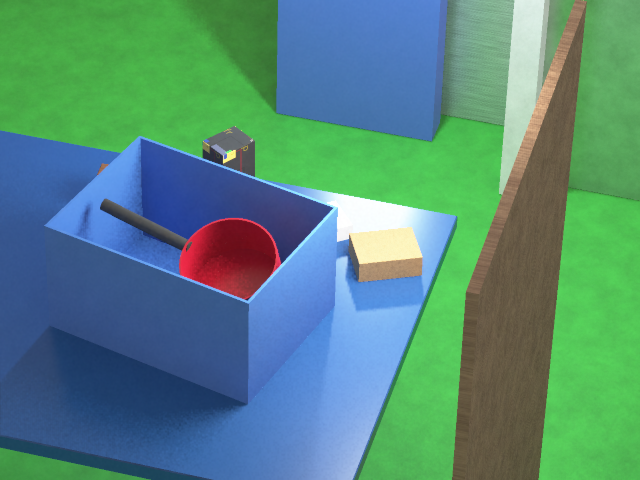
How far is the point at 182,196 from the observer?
468.7 centimetres

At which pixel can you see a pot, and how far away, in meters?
(216, 251), 4.587 meters

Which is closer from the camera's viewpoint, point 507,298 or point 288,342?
point 507,298

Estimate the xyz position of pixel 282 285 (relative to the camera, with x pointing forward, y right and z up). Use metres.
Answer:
(4.410, -0.062, -0.076)

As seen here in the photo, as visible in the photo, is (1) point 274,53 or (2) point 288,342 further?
(1) point 274,53

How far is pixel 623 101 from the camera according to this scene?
19.748 feet

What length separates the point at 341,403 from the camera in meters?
4.452

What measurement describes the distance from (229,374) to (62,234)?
1.202ft

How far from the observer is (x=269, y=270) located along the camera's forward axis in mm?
4562

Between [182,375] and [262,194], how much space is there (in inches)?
13.75

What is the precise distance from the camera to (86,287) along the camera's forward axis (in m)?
4.489

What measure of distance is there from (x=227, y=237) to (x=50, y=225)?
31.2 centimetres

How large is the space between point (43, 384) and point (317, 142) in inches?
77.66

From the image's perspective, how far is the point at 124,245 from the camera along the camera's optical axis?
4.741m

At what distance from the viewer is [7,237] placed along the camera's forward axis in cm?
478.4

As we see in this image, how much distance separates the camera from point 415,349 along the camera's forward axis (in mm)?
5744

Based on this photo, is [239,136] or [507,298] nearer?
[507,298]

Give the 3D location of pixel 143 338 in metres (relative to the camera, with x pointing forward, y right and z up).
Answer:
(4.487, -0.299, -0.167)
